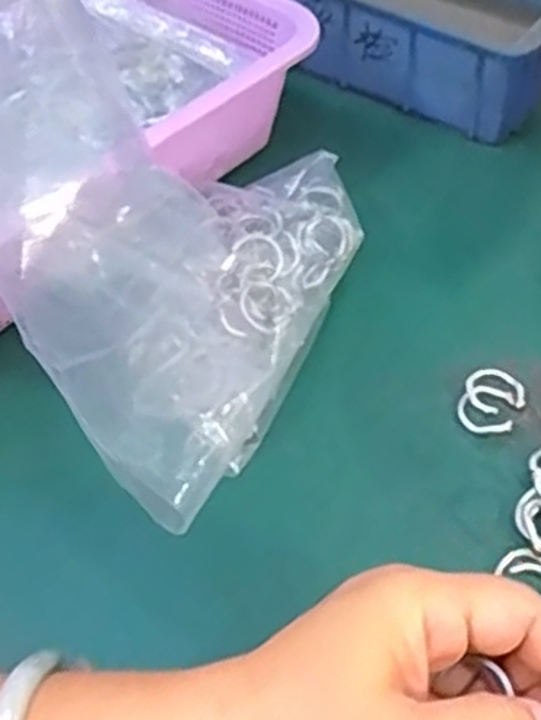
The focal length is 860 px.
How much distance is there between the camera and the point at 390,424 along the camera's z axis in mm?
387

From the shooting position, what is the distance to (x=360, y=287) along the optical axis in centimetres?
43.7

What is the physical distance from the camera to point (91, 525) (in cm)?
36.7

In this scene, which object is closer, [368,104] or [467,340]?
[467,340]

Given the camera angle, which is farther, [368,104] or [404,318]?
[368,104]

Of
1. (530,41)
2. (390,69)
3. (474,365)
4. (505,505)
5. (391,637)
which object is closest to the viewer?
(391,637)

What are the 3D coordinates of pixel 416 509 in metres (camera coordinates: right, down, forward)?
(0.060, 0.062, 0.359)

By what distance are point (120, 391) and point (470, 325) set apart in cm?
20.5

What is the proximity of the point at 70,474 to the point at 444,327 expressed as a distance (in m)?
0.19

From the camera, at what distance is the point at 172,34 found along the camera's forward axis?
0.45 meters

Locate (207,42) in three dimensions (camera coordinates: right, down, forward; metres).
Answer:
(-0.034, -0.171, 0.459)

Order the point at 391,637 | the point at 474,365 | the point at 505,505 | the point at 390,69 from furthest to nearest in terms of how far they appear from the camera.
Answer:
1. the point at 390,69
2. the point at 474,365
3. the point at 505,505
4. the point at 391,637

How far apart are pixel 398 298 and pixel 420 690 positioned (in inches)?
8.89

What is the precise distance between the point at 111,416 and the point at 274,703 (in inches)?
3.80

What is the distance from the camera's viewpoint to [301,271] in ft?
1.36

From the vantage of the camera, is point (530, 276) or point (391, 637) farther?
point (530, 276)

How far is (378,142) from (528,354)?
182mm

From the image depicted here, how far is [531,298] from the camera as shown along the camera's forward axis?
43.2cm

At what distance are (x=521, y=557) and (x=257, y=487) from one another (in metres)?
0.11

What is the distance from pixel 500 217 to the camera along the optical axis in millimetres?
471

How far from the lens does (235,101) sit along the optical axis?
43.2 cm

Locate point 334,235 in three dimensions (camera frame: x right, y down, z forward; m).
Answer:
(0.032, -0.062, 0.429)

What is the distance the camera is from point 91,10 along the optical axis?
45.2cm
